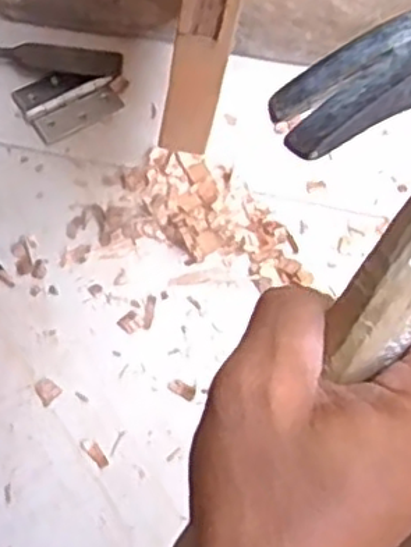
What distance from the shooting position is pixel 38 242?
24.91 inches

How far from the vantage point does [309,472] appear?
23.5 cm

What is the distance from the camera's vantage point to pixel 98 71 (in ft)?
2.311

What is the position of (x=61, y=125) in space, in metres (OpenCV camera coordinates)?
(-0.119, -0.120, 0.679)

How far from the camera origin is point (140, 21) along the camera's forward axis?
0.711 meters

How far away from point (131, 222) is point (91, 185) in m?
0.048

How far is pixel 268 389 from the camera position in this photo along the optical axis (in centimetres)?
24.5

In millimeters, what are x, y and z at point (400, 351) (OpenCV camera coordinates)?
(62, 25, 257)

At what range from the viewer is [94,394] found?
0.583 meters

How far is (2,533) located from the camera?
0.534 meters

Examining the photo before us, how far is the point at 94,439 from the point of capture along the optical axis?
0.567 m

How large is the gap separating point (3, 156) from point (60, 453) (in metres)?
0.254

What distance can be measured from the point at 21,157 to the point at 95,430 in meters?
0.240

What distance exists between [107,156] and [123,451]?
24.7 centimetres

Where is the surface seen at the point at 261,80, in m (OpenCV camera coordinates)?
(0.048, -0.166, 0.726)

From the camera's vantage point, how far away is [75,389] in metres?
0.584
